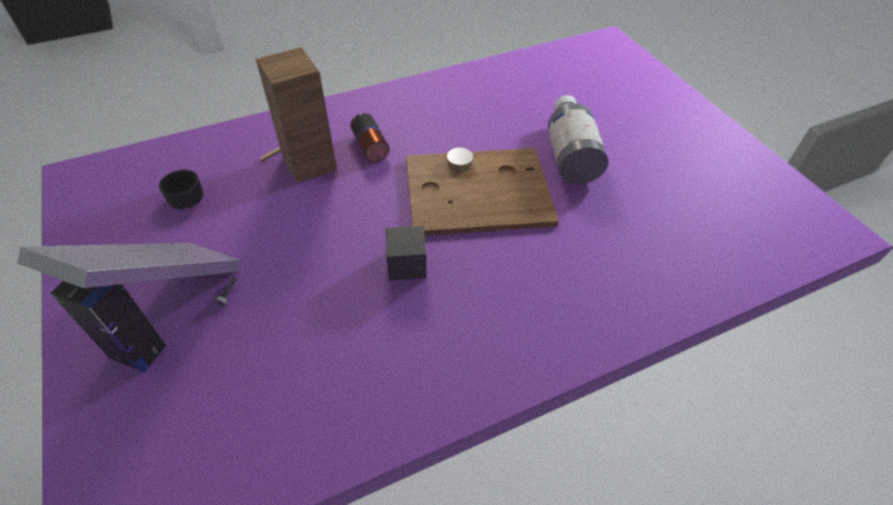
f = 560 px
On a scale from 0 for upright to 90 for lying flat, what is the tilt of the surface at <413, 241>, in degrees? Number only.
90

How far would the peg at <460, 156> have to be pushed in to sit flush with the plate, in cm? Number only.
1.2

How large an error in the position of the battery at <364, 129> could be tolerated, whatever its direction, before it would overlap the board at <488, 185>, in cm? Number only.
2.1

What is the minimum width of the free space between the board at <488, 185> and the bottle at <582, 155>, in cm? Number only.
1.8

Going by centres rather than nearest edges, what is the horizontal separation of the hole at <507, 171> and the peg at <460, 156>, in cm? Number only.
5.9

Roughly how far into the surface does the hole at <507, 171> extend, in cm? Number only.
0.5

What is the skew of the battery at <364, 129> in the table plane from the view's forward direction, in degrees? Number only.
24

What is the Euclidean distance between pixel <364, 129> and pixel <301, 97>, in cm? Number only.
11.1

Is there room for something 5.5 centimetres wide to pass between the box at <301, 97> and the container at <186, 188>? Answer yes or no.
Yes

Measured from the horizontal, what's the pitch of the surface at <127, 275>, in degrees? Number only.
90

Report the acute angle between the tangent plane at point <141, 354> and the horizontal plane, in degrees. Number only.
90

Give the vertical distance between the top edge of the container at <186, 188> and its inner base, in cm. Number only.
2.1

